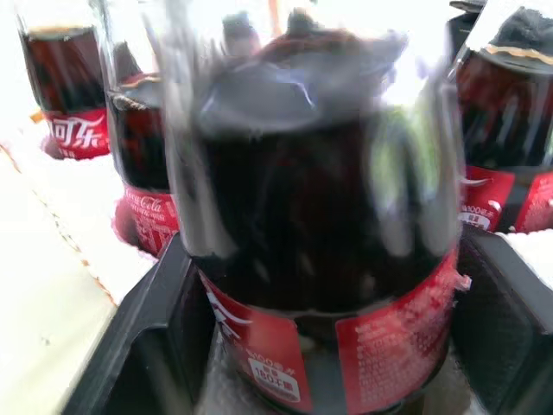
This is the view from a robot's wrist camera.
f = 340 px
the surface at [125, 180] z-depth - 4.2 inches
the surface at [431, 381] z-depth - 2.7 inches
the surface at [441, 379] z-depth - 2.7 inches
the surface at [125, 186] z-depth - 4.3 inches
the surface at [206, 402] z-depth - 2.8 inches
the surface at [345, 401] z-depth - 2.5 inches
